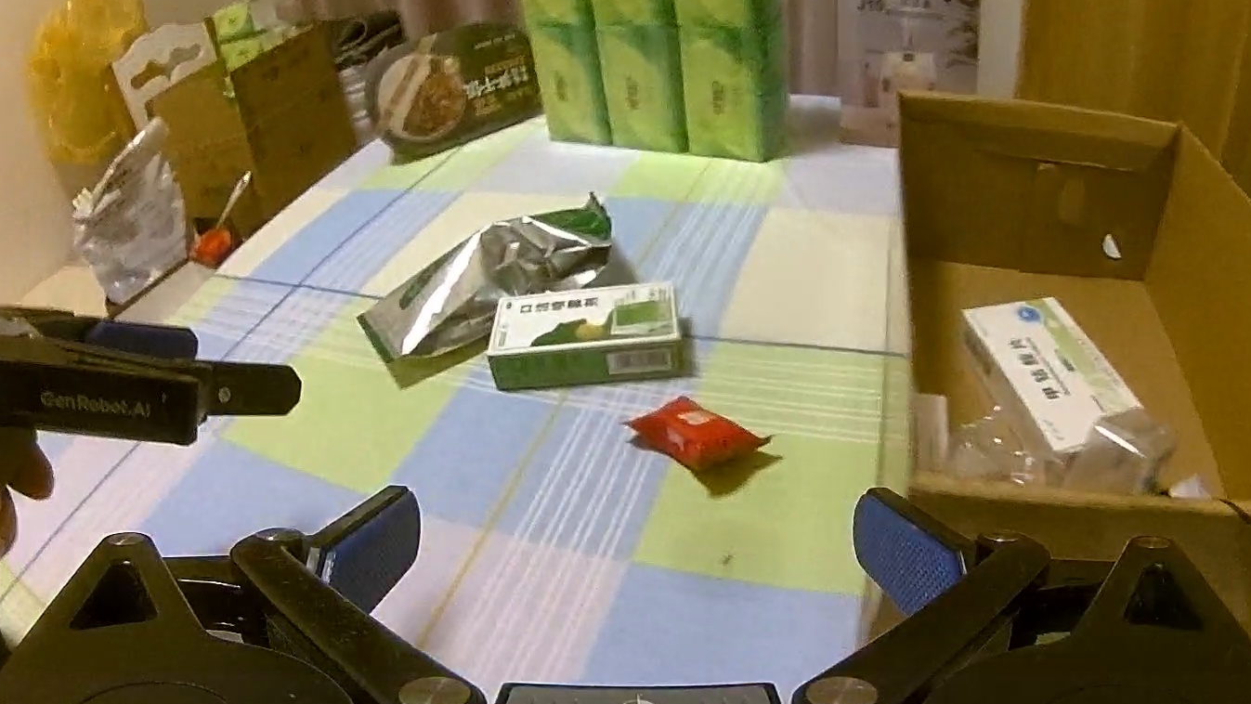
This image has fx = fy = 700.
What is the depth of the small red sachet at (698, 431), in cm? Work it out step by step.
Real span ≈ 3.0 cm
Edges: (683, 464), (708, 411)
Span in pixels = √((708 − 683)² + (464 − 411)²) = 59 px
Distance = focal length × real span / span in pixels = 700 × 3.0 / 59 = 35.6 cm
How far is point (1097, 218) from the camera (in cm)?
39.9
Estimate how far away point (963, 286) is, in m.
0.438
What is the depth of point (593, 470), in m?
0.355
